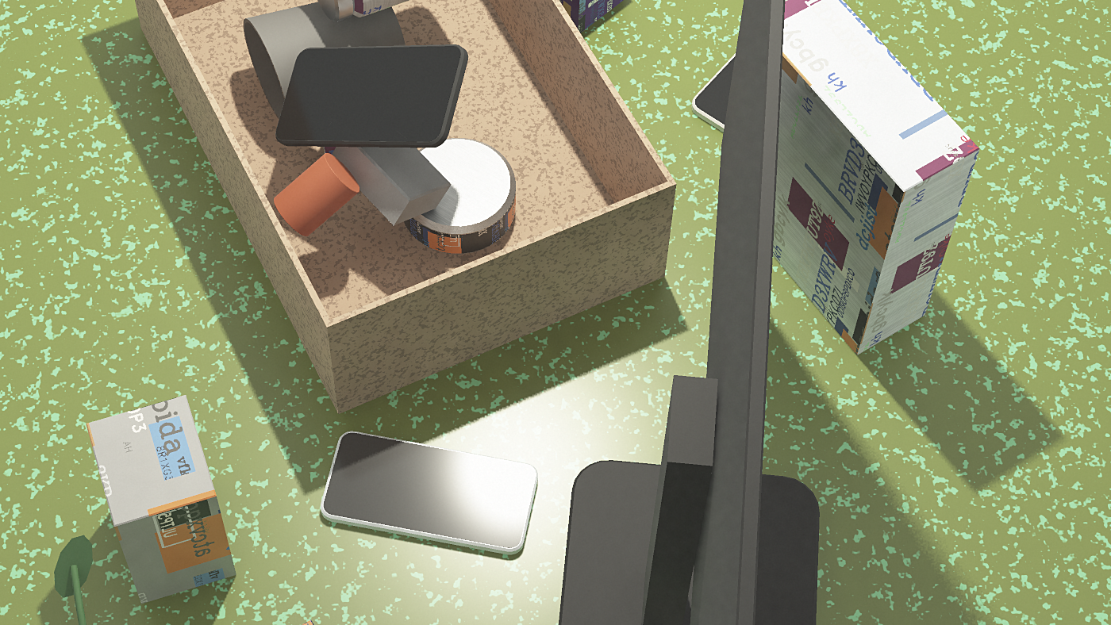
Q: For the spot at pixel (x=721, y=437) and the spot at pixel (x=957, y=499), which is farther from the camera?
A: the spot at pixel (x=957, y=499)
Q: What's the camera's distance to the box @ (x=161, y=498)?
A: about 1.34 metres
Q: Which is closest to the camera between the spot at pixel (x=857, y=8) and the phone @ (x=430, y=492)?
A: the phone @ (x=430, y=492)
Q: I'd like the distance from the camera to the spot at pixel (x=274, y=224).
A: about 1.45 metres
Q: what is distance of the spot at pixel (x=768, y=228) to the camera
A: about 1.01 metres
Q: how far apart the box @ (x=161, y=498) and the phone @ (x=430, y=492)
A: about 0.21 metres
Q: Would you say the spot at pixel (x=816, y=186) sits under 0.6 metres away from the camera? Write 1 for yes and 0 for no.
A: 0
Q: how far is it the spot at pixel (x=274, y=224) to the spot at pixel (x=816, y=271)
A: about 0.39 metres
